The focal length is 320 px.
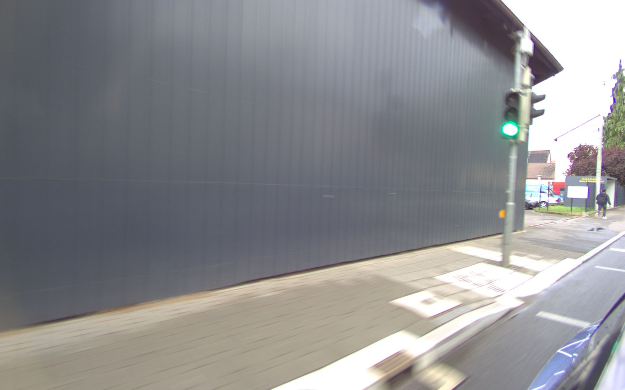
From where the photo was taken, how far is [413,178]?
6661 mm

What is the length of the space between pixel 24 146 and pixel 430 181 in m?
6.70

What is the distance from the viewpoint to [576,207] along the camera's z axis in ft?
75.0

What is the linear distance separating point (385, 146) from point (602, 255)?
20.6 feet

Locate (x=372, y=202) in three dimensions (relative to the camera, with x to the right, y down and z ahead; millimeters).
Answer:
(1144, 191, 5793)

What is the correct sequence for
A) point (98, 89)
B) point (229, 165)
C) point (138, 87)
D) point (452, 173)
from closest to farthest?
1. point (98, 89)
2. point (138, 87)
3. point (229, 165)
4. point (452, 173)

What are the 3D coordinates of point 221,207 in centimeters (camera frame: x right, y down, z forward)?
(-104, 19, 387)

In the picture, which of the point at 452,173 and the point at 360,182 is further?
the point at 452,173

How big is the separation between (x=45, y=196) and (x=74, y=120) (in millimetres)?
685

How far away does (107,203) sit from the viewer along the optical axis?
3.17 metres

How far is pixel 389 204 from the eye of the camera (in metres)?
6.13

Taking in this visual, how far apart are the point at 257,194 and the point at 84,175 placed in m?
1.90

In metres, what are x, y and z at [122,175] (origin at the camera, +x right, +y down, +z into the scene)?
(-1.83, -0.15, 3.18)

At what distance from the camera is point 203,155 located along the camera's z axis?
12.2 feet

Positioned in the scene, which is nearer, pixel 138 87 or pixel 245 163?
pixel 138 87

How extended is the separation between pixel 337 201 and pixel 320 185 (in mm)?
431

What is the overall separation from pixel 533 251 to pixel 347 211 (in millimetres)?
5198

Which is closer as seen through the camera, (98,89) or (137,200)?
(98,89)

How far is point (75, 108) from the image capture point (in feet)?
9.55

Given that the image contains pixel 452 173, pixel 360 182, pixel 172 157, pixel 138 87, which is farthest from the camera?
pixel 452 173

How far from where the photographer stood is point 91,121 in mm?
3025

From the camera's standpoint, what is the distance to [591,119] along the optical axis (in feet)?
167

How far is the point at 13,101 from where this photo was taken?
8.68 ft
